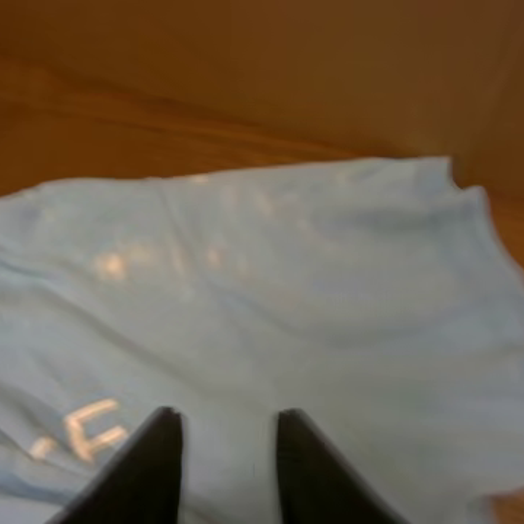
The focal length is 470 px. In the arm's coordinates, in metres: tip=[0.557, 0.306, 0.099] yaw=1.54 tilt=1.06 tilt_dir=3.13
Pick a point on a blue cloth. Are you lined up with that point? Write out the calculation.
Blue cloth: at (236, 296)
Spot straight below the gripper: (236, 510)
Error right in the image: about 0.000 m
Error up in the image: about 0.094 m
Image right, in the arm's axes = (cos(yaw), sin(yaw)) = (cos(1.54), sin(1.54)) = (0.031, 1.000)
Image up, in the arm's axes = (-sin(yaw), cos(yaw)) = (-1.000, 0.031)
Move = error right * image right + error up * image up = 0.000 * (0.031, 1.000) + 0.094 * (-1.000, 0.031) = (-0.094, 0.003) m
Target = tip + move = (0.557, 0.306) + (-0.094, 0.003) = (0.463, 0.309) m
Distance to move = sqrt((-0.094)^2 + 0.003^2) = 0.094 m
Lined up (within 0.02 m)? 0.094 >= 0.02, so no
